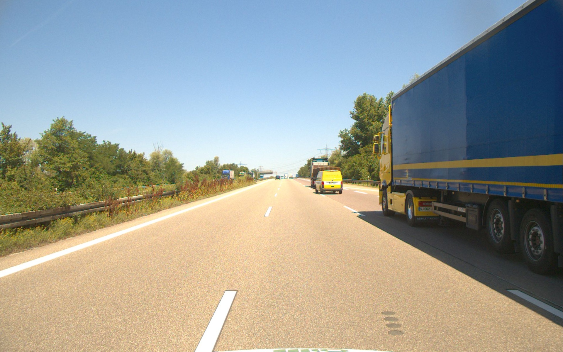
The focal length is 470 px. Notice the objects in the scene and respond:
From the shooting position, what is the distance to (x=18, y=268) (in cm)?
787

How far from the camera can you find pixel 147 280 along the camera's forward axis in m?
6.92

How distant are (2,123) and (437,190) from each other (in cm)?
5786

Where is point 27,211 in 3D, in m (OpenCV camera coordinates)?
(-6.09, 0.85, 11.16)

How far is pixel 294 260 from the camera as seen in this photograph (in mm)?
8590

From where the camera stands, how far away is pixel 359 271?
7399mm

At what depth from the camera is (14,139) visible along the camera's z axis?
55.5 metres

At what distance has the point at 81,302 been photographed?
232 inches

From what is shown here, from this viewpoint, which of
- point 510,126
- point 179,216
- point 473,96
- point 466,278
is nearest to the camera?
point 466,278

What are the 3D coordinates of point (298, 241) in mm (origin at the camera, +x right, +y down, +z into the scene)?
(278, 1511, 11013)

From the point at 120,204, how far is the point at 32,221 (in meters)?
5.38

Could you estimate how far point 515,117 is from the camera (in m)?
7.96

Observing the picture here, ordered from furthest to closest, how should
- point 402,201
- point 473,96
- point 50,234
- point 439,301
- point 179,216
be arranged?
point 179,216
point 402,201
point 50,234
point 473,96
point 439,301

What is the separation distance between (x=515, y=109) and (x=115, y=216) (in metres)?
13.3

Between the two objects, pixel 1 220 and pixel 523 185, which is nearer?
pixel 523 185

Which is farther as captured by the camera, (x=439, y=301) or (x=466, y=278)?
(x=466, y=278)

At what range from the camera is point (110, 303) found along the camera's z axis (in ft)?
18.8

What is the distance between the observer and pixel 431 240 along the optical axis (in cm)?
1090

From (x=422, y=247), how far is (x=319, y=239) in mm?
2506

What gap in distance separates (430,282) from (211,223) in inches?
382

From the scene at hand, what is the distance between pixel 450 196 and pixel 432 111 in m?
2.71

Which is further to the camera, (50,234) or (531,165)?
(50,234)

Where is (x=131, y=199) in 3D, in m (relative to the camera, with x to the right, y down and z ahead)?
(-6.07, 0.99, 18.63)
